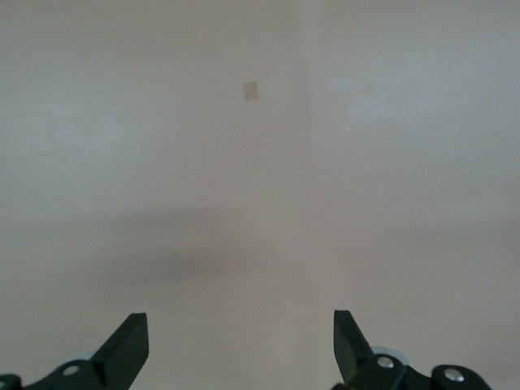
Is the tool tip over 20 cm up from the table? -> Yep
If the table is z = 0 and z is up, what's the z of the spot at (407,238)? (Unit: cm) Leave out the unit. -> 0.0
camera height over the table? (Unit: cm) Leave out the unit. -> 55.6
